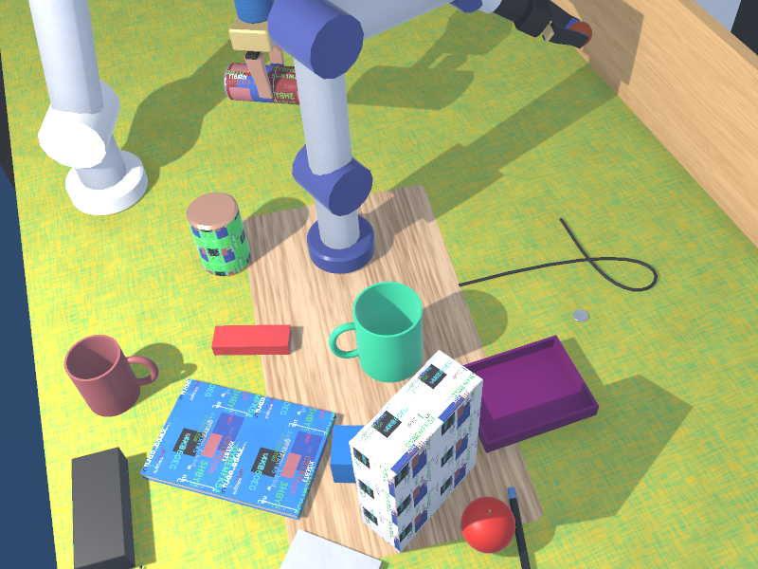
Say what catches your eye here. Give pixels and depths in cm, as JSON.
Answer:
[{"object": "tray", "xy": [530, 393], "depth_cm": 103.6}]

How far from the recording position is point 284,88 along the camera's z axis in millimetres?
1128

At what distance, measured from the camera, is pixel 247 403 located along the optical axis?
1037mm

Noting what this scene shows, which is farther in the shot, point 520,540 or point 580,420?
point 580,420

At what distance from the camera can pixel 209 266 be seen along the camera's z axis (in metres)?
1.175

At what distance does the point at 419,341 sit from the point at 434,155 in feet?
1.397

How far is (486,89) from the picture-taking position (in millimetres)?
1437

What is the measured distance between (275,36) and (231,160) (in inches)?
18.12

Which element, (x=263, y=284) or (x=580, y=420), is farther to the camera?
(x=263, y=284)

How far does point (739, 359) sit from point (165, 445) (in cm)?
75.7

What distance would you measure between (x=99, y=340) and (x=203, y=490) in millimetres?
241

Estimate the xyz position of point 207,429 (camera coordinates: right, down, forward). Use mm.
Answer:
(-219, 185, 1017)

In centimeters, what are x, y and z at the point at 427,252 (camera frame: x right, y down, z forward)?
(7.4, -4.8, 120.0)

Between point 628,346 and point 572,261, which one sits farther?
point 572,261

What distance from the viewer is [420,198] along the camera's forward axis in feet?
4.175

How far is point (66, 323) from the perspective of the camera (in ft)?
3.779

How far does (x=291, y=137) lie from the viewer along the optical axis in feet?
4.533

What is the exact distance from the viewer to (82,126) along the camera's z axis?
3.783ft
